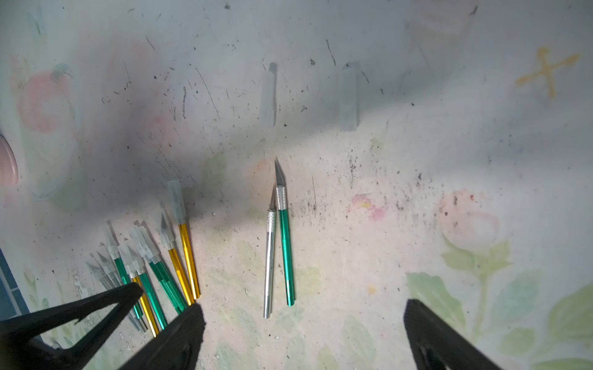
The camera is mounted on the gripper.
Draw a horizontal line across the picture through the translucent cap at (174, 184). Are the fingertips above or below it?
Below.
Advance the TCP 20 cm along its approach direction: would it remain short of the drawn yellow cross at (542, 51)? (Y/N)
N.
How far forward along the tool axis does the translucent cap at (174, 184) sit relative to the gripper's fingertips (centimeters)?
About 15.2 cm.
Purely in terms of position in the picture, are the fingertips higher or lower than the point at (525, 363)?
Higher.
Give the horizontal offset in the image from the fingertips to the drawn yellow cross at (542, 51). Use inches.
Right by 5.5 in.
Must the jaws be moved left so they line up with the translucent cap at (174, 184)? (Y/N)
Y.
